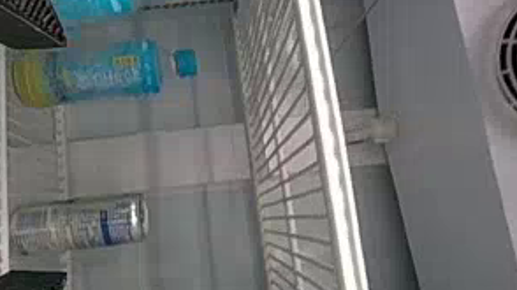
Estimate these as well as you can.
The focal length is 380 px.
The estimated length of the silver can is 13.5 cm.
The real-world width of the silver can is close to 4.9 cm.
